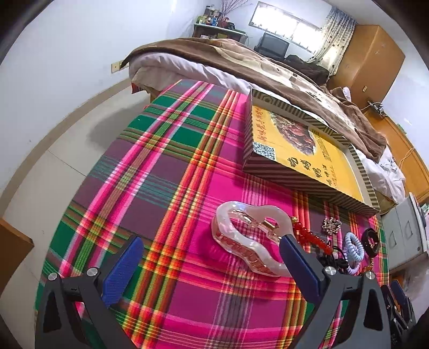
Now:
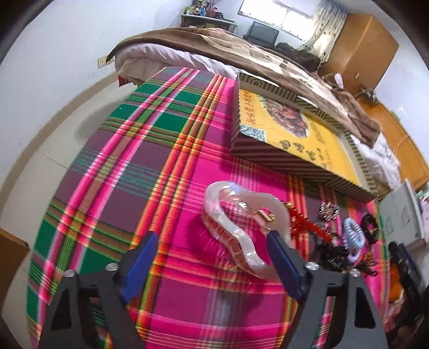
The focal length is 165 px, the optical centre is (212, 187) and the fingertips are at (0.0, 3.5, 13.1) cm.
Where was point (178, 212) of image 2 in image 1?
[195, 222]
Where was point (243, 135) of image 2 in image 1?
[255, 154]
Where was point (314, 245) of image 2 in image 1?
[316, 257]
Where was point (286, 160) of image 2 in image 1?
[293, 177]
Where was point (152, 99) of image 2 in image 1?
[169, 112]
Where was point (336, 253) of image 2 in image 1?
[337, 265]
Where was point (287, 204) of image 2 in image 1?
[292, 218]
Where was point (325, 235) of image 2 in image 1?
[326, 247]
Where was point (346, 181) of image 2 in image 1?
[350, 197]
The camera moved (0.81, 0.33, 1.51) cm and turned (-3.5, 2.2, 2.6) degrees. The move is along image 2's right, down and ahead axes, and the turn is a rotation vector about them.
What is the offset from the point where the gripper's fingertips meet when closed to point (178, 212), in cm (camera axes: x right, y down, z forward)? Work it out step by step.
Match in image 1: (195, 222)
Lens distortion: small
Corrected for the turn = (195, 222) rotated by (3.5, -2.2, -2.6) degrees = (190, 213)
Parallax in x = 190 − 178 = 12 px
Pixels from centre = 190 − 212 = -22 px
Depth = (focal length × move right − pixels from centre × move ahead) ÷ parallax = (165 × 0.81 − (-22) × 1.51) ÷ 12 = (133.65 − (-33.22)) ÷ 12 = 166.87 ÷ 12 = 13.9 cm
Right of the camera = (x − centre x) × depth ÷ focal length = (178 − 212) × 13.9 ÷ 165 = -2.9 cm
Down from the camera = (y − centre y) × depth ÷ focal length = (212 − 187) × 13.9 ÷ 165 = 2.1 cm
Offset = (right, down, depth) − fingertips = (-2.9, 2.1, 13.9) − (0.0, 3.5, 13.1) = (-2.9, -1.4, 0.8) cm
Would the fingertips close on that exact spot? maybe
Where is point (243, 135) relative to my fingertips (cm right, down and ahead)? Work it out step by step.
Match in image 1: (255, 154)
Lens distortion: small
Corrected for the turn = (255, 154) rotated by (3.5, -2.2, -2.6) degrees = (247, 142)
Parallax in y = 142 − 135 = 7 px, too small to triangulate
Estimated depth ≈ 16.1 cm
Right of the camera ≈ 3.2 cm
Down from the camera ≈ -5.4 cm
Offset = (right, down, depth) − fingertips = (3.2, -5.4, 16.1) − (0.0, 3.5, 13.1) = (3.2, -8.9, 3.0) cm
Would the fingertips close on that exact spot? no
